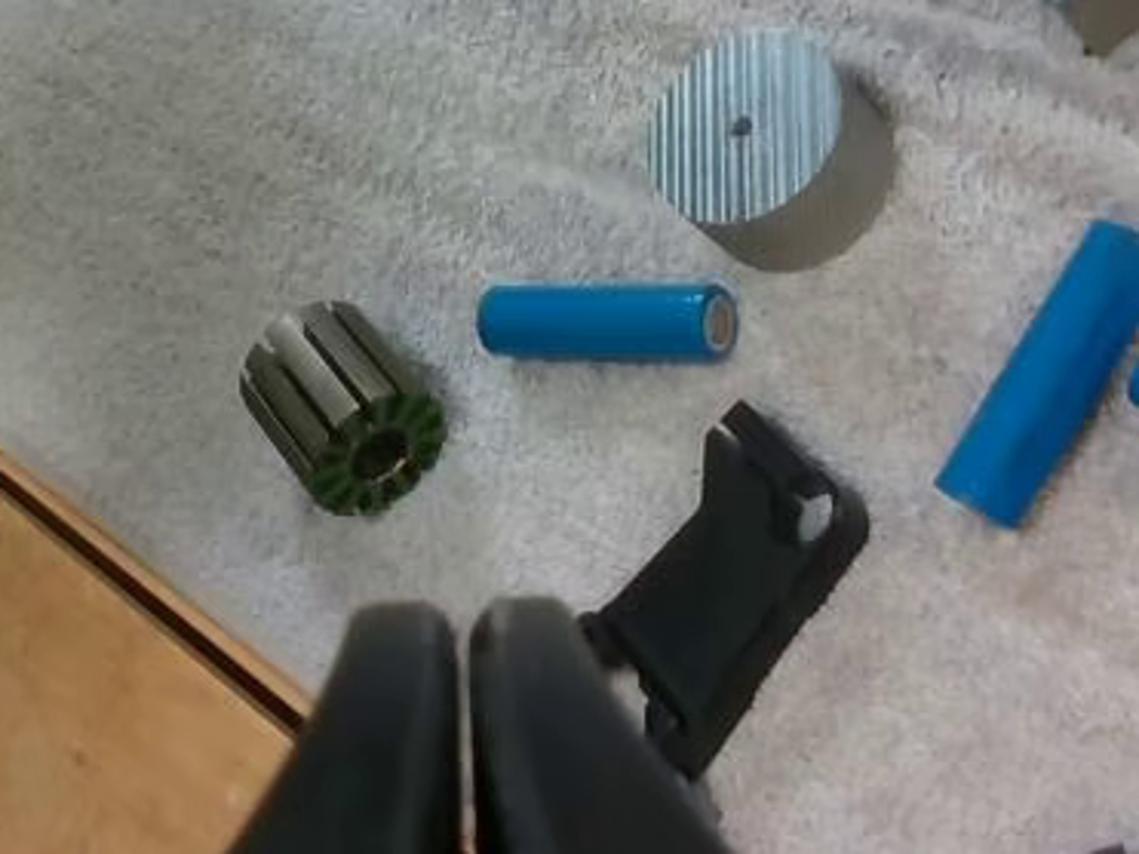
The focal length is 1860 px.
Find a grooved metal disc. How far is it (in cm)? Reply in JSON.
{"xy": [772, 148], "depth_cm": 42.4}
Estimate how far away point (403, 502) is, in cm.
48.4
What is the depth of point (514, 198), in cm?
50.3
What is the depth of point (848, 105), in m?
0.422
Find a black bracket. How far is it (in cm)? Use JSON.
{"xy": [719, 603], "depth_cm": 40.5}
